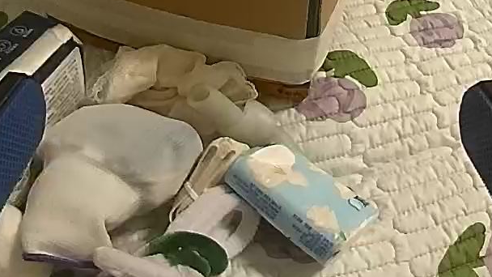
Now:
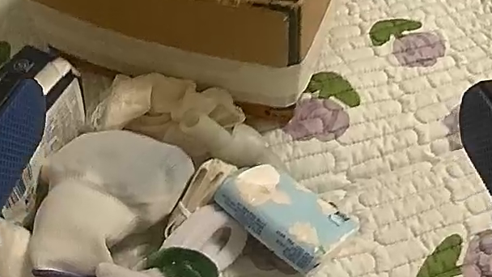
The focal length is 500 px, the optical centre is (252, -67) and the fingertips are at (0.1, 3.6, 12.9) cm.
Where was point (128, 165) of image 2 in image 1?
[131, 141]
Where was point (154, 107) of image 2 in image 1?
[160, 80]
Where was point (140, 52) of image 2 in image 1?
[147, 21]
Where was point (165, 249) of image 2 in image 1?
[171, 234]
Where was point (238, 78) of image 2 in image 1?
[251, 50]
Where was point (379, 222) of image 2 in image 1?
[399, 208]
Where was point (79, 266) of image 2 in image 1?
[75, 250]
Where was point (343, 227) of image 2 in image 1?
[363, 212]
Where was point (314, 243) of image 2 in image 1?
[333, 228]
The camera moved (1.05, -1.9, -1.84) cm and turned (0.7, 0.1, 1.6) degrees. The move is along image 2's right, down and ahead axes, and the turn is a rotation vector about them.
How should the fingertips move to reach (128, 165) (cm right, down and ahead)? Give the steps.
Match in image 1: (131, 141)
Lens distortion: too large to triangulate
Depth by eye ≈ 25.7 cm
Right of the camera ≈ -7.1 cm
Down from the camera ≈ 13.2 cm
From the fingertips = (right, down, depth) - fingertips = (-7.1, 13.2, 25.7) - (0.1, 3.6, 12.9) = (-7.2, 9.6, 12.8) cm
Would the fingertips close on that exact spot? no
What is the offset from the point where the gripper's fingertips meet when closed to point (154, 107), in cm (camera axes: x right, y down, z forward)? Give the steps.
Match in image 1: (160, 80)
Lens distortion: too large to triangulate
Depth by eye ≈ 31.0 cm
Right of the camera ≈ -6.4 cm
Down from the camera ≈ 11.4 cm
From the fingertips = (right, down, depth) - fingertips = (-6.4, 11.4, 31.0) - (0.1, 3.6, 12.9) = (-6.5, 7.8, 18.1) cm
Would the fingertips close on that exact spot? no
